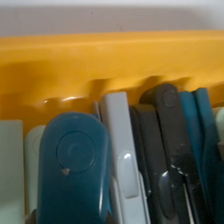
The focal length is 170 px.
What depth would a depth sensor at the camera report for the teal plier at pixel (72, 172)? 3.0 inches
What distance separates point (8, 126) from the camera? 4.3 inches
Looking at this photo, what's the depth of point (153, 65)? 6.5 inches
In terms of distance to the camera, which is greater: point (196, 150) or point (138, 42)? Point (196, 150)
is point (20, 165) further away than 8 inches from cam Nope
